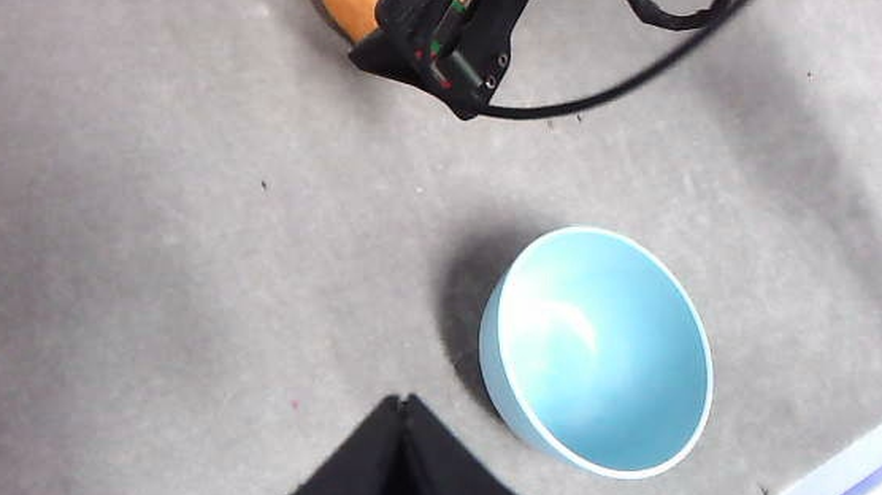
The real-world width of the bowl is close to 5 inches.
